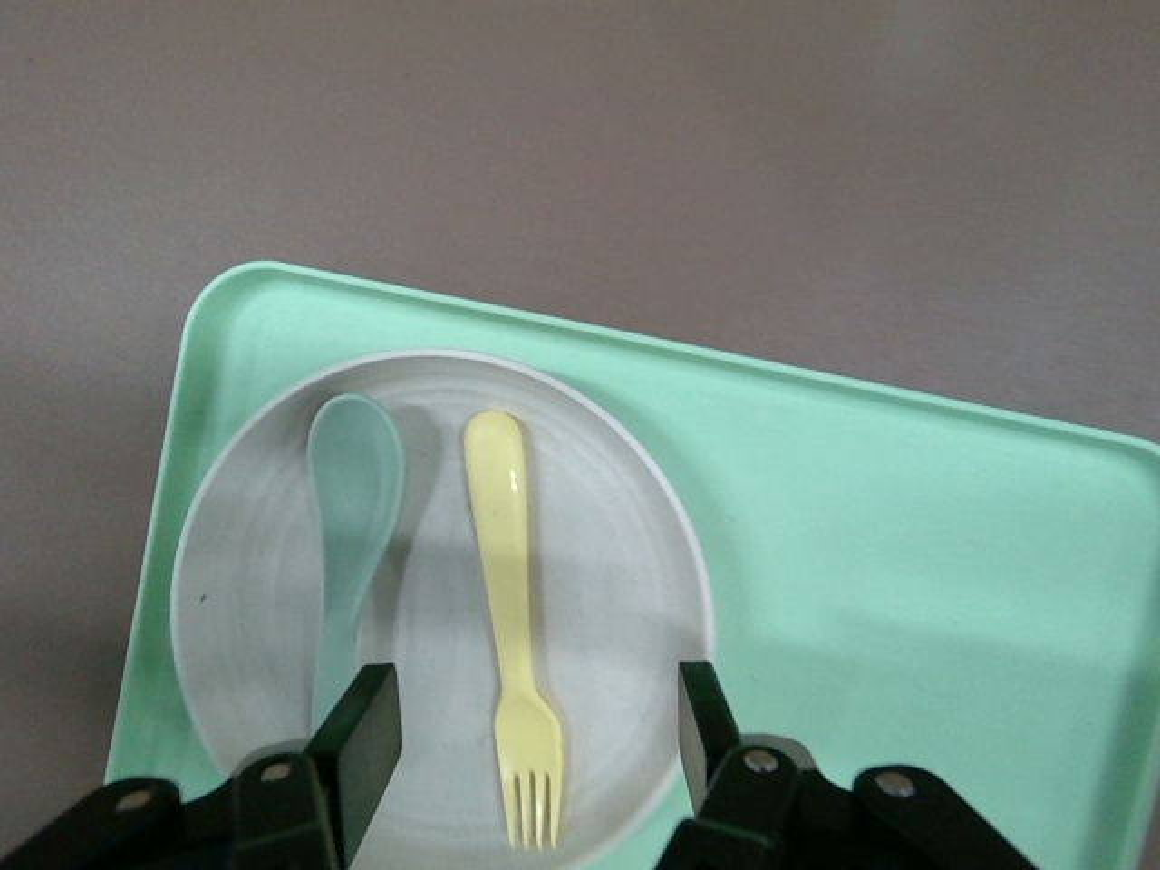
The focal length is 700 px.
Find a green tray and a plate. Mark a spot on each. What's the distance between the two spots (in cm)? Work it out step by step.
Green tray: at (936, 566), depth ~ 25.2 cm
Plate: at (622, 608), depth ~ 26.4 cm
Offset across the image ~ 11.4 cm
Depth offset = 26.4 - 25.2 = 1.2 cm
Straight-line distance = sqrt(offset across the image**2 + depth offset**2) = sqrt(11.4**2 + 1.2**2) = 11.5 cm
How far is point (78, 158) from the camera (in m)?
0.287
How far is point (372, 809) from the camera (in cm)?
13.8
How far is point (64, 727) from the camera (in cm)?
29.4
